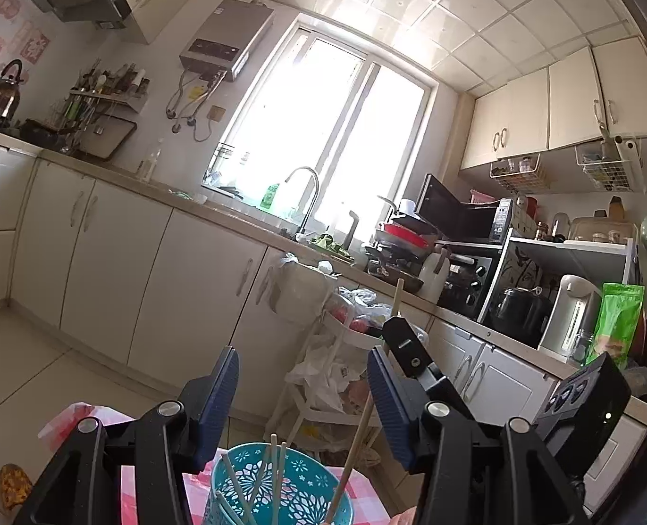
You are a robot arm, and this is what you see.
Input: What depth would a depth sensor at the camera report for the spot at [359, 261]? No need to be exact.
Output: 5 feet
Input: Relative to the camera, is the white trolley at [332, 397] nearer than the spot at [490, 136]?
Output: Yes
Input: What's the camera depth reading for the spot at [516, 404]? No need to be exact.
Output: 2 feet
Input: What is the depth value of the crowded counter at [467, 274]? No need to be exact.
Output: 4 feet
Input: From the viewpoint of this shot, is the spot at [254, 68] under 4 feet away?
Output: No
